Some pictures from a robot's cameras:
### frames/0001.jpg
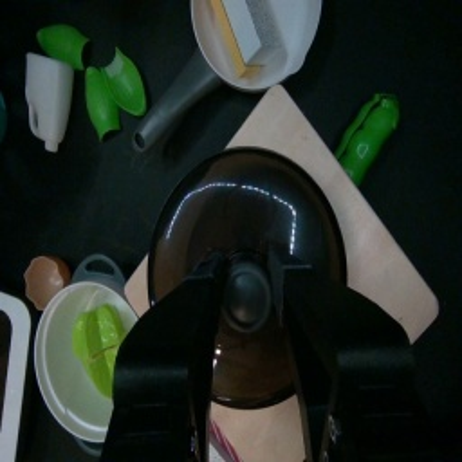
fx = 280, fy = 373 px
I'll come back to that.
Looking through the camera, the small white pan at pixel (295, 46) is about 25 cm away.
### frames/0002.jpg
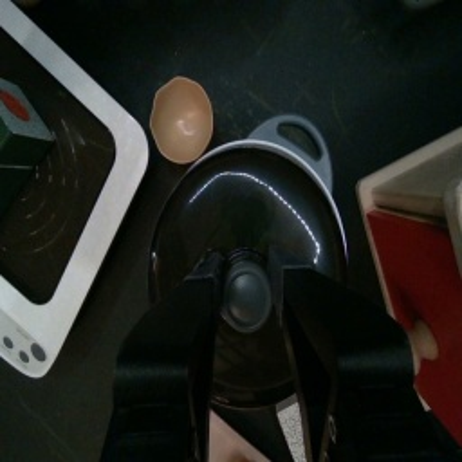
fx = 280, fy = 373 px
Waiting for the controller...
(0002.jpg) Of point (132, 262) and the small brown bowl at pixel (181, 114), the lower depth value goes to the small brown bowl at pixel (181, 114).
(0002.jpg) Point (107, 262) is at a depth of 24 cm.
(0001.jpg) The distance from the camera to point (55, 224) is 31 cm.
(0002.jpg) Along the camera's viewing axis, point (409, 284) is 19 cm out.
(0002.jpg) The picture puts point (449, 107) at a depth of 21 cm.
